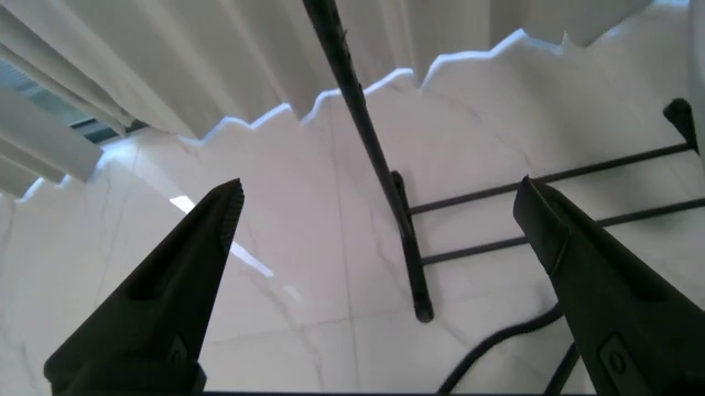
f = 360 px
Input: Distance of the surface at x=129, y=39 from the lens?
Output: Depth: 0.982 metres.
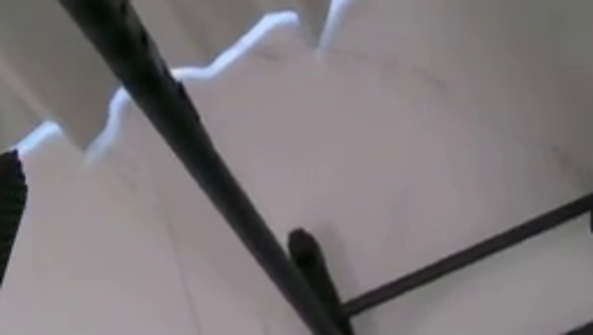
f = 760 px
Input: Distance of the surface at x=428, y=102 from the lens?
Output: Depth: 1.055 metres.
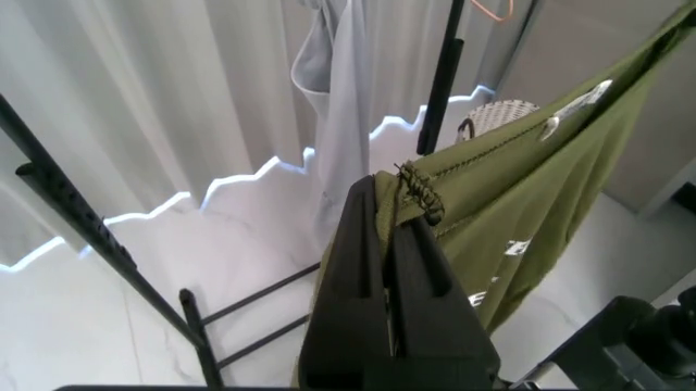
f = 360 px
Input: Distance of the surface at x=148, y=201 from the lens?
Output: Depth: 1.270 metres.
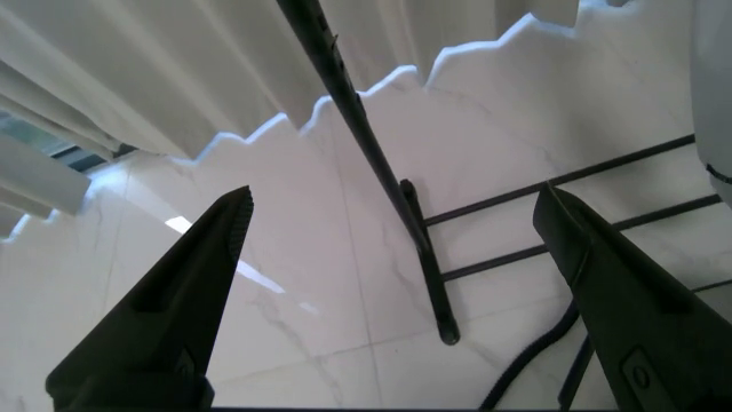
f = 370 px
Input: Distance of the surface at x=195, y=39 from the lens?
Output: Depth: 0.943 metres.
